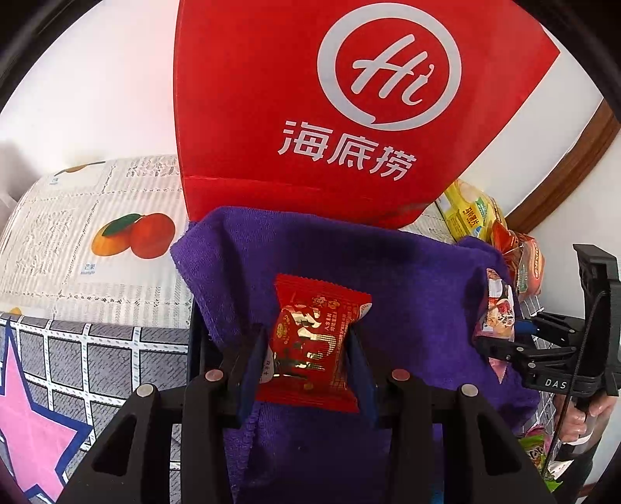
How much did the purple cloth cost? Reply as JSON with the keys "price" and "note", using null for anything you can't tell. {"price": null, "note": "The photo doesn't show what the purple cloth cost."}
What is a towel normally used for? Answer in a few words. Drying or wiping things.
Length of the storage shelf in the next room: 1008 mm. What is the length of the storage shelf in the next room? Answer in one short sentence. The storage shelf in the next room is 1008 mm long.
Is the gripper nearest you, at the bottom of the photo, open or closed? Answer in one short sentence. The gripper is open, with its two fingers apart.
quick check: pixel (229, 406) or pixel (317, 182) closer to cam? Pixel (229, 406)
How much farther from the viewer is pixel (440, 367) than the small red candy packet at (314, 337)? 6.5 cm
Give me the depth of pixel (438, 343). 18.3 cm
